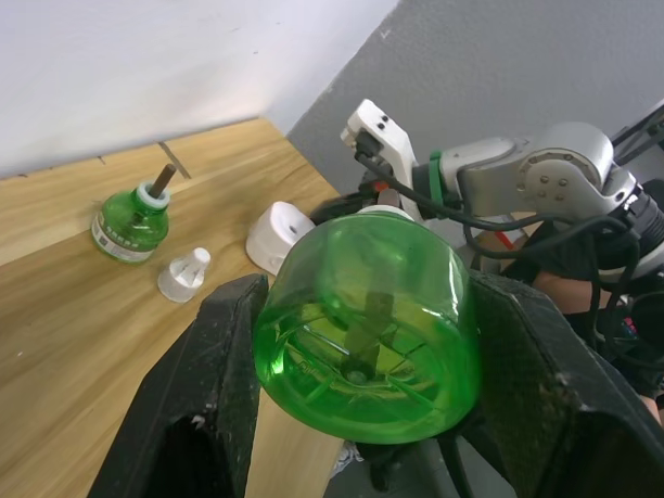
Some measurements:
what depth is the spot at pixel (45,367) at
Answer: 22.0cm
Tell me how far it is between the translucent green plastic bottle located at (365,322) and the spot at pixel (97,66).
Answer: 26.5cm
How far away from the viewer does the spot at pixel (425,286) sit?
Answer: 8.2cm
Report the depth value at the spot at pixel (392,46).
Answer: 70.4cm
